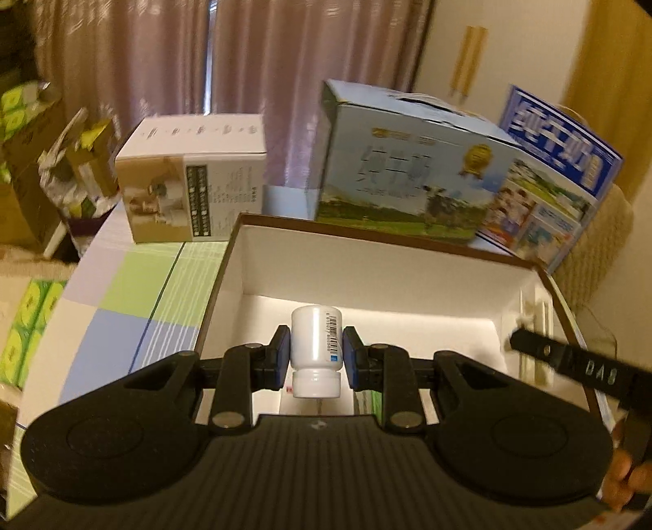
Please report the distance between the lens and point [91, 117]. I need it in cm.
~104 centimetres
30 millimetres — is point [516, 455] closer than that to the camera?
No
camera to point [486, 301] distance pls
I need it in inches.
~14 inches
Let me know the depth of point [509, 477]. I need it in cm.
~4 centimetres
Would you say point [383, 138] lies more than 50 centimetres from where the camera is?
No
